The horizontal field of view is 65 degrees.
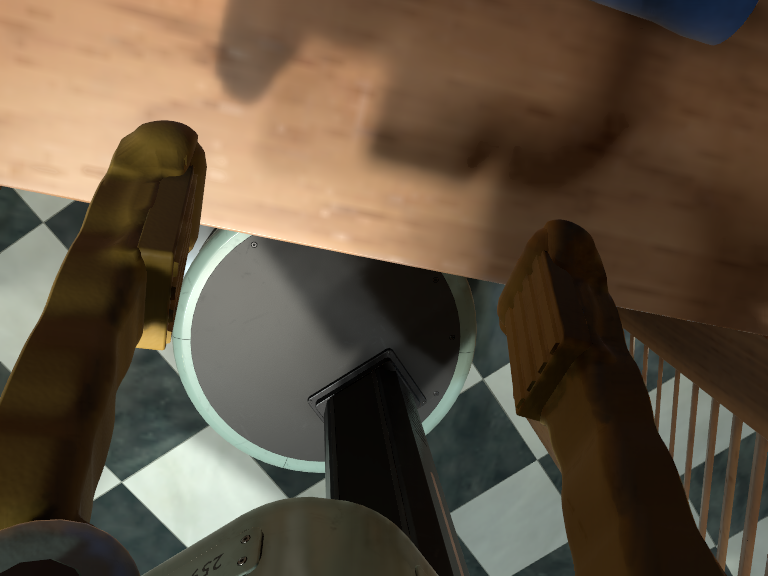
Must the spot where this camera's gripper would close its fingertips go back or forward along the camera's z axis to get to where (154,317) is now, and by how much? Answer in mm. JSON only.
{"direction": "back", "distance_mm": 35}

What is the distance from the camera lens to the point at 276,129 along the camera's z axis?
0.592 feet

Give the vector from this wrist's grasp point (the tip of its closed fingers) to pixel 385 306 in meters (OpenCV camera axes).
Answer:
(0.006, 0.037, 0.686)

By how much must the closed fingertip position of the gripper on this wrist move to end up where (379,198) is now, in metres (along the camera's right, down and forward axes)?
(0.003, -0.016, 0.055)

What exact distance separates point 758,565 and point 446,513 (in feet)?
3.660

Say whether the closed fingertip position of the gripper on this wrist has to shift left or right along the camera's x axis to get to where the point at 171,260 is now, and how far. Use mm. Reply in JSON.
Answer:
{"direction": "left", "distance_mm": 29}

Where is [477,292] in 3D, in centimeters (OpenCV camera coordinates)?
(16.2, 0.8, 104.6)

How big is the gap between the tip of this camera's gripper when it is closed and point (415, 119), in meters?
0.064

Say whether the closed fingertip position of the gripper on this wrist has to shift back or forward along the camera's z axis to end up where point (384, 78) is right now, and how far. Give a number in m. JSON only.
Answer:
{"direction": "forward", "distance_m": 0.044}

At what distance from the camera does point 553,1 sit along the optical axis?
0.177 metres

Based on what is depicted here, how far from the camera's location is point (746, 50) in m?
0.188

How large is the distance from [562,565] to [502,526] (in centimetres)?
17.5

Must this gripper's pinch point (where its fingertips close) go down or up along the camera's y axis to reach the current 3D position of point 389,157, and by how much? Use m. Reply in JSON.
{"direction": "up", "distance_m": 0.028}

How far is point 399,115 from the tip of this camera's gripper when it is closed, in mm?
63

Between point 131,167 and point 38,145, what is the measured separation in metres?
0.087

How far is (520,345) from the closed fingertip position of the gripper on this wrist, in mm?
42

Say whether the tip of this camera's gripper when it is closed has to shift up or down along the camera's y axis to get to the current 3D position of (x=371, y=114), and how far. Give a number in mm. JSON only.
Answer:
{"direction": "up", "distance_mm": 40}

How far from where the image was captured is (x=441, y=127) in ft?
0.608

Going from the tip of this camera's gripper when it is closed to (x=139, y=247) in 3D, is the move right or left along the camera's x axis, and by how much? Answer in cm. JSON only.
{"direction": "left", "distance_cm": 3.3}

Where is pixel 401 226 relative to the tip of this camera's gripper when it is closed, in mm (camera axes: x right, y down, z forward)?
(10, -8, 59)
